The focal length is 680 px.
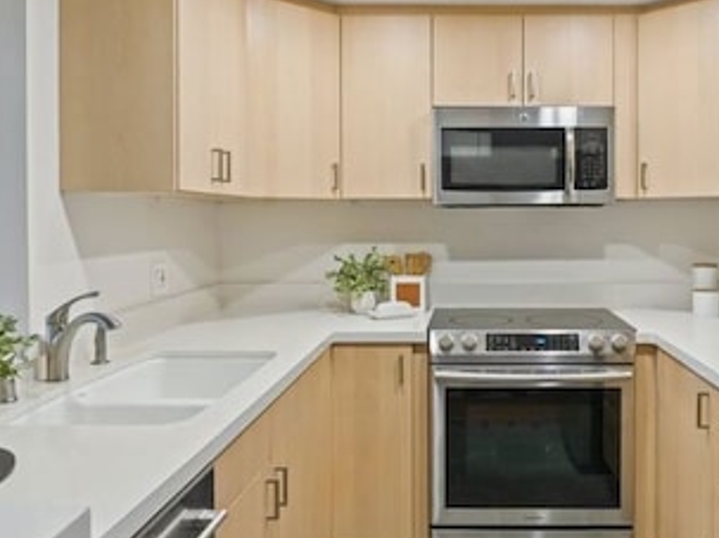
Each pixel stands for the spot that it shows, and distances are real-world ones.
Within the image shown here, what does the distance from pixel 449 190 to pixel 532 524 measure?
127cm

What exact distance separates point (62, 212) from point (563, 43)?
6.19 ft

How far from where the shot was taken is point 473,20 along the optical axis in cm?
266

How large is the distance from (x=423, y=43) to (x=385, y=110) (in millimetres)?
310

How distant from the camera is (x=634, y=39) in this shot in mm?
2577

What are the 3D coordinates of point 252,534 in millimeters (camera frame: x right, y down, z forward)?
(-232, 615, 1707)

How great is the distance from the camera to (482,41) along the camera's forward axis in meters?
2.66

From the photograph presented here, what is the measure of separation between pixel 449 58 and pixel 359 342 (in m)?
1.19

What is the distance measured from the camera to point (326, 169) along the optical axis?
280 centimetres

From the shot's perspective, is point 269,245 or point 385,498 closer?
point 385,498

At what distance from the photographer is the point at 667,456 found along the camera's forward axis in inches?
87.2

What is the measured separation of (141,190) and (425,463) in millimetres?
1345

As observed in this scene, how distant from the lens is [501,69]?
2658 mm

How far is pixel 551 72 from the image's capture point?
263 centimetres

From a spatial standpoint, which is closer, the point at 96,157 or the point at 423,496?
the point at 96,157

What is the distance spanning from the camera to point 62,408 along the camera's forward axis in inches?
69.3

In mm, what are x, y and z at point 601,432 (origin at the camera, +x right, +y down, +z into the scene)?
(875, 584, 2376)

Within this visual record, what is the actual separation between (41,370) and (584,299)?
211 cm

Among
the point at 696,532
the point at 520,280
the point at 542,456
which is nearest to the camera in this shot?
the point at 696,532

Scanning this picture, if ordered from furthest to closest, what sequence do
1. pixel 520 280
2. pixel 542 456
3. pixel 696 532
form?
1. pixel 520 280
2. pixel 542 456
3. pixel 696 532

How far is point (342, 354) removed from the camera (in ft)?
8.31

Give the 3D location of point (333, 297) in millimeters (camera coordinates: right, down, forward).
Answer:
(-94, 120, 3159)
